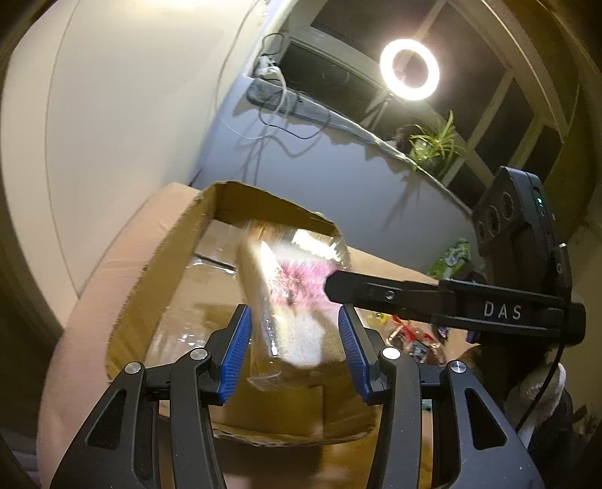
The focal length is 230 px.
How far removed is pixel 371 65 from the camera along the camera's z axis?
1035 mm

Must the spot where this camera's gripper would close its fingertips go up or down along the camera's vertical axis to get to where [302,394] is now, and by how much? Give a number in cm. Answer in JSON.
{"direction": "down", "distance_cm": 9.1}

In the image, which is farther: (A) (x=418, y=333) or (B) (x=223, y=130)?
(B) (x=223, y=130)

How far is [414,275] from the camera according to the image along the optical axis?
471mm

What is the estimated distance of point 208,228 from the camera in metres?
0.276

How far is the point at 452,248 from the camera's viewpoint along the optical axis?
3.150ft

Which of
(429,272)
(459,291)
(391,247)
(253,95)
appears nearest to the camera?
(459,291)

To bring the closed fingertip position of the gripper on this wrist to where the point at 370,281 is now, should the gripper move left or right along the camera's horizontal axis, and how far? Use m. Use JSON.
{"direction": "right", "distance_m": 0.039}

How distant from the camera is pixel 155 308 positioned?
0.153 meters

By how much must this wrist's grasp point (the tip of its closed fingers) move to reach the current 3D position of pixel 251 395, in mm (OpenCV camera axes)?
(-36, 81, 26)

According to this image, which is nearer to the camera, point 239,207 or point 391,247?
point 239,207

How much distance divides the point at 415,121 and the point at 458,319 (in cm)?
169.7

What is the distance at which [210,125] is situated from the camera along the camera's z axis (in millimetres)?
511

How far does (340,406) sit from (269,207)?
24.2 cm

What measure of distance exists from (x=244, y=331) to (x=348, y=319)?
0.049 meters

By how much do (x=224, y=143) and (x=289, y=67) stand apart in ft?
2.933

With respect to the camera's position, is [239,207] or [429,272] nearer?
[239,207]

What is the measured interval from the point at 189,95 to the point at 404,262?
3.469 feet

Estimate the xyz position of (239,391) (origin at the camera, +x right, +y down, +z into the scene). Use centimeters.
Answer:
(-4.5, 11.1, 15.5)

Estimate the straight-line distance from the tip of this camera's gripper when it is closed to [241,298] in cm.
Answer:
11.4

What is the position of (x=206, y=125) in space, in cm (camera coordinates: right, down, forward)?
(-22.1, -30.5, 47.6)

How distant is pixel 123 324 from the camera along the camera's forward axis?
10.3 centimetres

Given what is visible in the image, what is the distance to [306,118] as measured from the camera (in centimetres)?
61.6

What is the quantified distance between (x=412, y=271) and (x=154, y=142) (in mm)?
551

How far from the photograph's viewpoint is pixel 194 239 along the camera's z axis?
0.233 meters

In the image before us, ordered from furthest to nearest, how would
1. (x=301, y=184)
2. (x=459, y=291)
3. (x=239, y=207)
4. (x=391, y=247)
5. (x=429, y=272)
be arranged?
(x=429, y=272) > (x=391, y=247) > (x=301, y=184) > (x=239, y=207) > (x=459, y=291)

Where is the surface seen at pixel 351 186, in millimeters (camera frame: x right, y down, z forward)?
(191, -224, 771)
